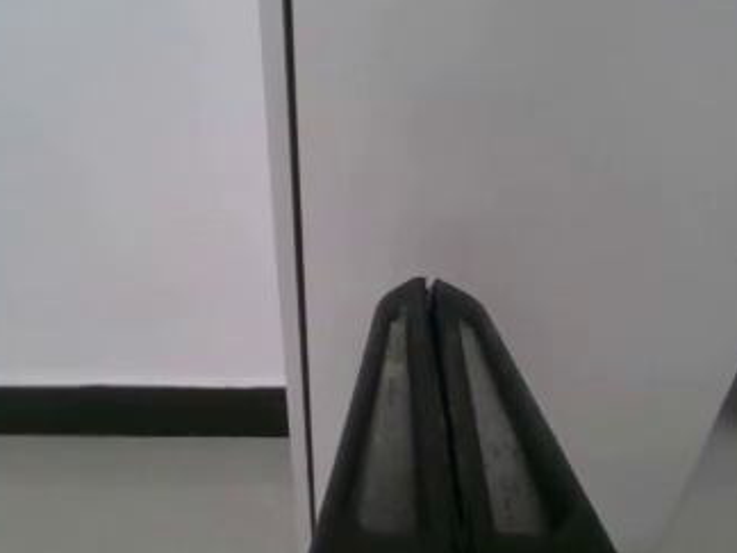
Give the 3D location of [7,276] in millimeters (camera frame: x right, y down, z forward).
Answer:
(-345, 0, 715)

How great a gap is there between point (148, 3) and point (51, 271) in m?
0.277

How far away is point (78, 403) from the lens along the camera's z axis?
31.28 inches

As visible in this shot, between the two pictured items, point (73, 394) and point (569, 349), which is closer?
point (569, 349)

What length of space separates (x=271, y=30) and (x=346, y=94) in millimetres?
40

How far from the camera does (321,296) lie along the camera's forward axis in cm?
37.4

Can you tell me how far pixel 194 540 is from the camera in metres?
0.726

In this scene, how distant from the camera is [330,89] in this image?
0.316 meters

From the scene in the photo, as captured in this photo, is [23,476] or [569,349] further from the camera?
[23,476]

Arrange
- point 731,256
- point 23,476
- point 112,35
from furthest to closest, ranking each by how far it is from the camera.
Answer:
point 23,476 → point 112,35 → point 731,256

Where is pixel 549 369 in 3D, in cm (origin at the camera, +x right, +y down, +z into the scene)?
(10.1, 5.2, 41.7)

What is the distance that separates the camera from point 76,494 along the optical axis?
2.509 ft

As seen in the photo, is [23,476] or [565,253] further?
[23,476]

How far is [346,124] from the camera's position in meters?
0.325

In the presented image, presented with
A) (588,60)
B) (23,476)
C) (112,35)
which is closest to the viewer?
(588,60)

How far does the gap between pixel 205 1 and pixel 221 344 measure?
0.333 metres

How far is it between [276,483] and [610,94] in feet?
1.897

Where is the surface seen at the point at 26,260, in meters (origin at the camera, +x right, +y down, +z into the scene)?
(-0.323, -0.015, 0.705)

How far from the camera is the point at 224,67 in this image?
0.603 m

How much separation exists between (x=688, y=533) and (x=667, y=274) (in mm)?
307

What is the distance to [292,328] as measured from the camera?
1.237 feet

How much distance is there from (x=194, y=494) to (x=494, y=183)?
21.82 inches

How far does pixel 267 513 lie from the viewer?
2.463 feet
